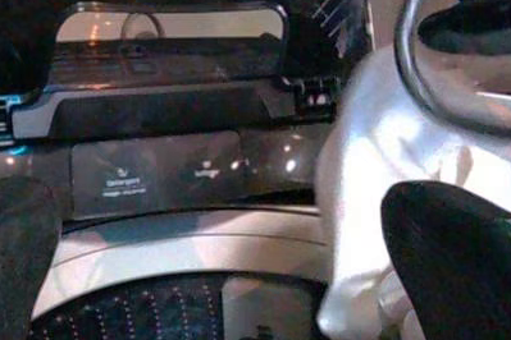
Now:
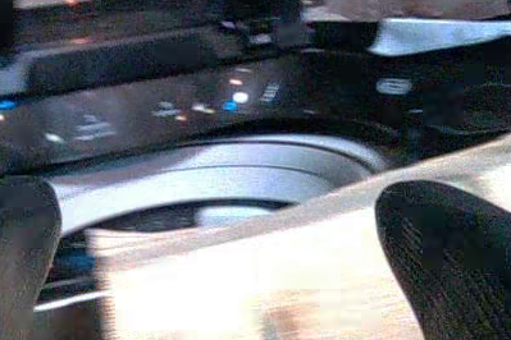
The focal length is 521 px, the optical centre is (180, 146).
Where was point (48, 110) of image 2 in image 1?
[72, 159]
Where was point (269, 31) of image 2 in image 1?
[327, 91]
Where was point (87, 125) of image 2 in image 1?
[114, 180]
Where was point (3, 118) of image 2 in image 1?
[20, 164]
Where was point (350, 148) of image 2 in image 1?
hidden
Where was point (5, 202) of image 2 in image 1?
on the gripper
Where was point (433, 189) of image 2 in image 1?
on the gripper
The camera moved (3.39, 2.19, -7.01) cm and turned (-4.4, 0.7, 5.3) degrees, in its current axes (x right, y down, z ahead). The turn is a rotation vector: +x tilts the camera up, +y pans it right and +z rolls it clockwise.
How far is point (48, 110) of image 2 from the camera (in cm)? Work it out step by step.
In image 1: (72, 159)
Lens distortion: small
Corrected for the turn = (72, 159) rotated by (4.4, -0.7, -5.3) degrees = (65, 129)
Shift in y = 129 - 110 = 19 px
Pixels from centre = 129 - 146 = -17 px
Depth = (focal length * move down - pixels from centre * move ahead) / shift = (521 * 2.19 - (-17) * (-7.01)) / 19 = (1140.99 - 119.17) / 19 = 1021.82 / 19 = 53.8 cm
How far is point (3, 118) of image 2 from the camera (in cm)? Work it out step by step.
In image 1: (20, 164)
Lens distortion: small
Corrected for the turn = (20, 164) rotated by (4.4, -0.7, -5.3) degrees = (14, 139)
Shift in y = 139 - 118 = 21 px
Pixels from centre = 139 - 146 = -7 px
Depth = (focal length * move down - pixels from centre * move ahead) / shift = (521 * 2.19 - (-7) * (-7.01)) / 21 = (1140.99 - 49.07) / 21 = 1091.92 / 21 = 52.0 cm
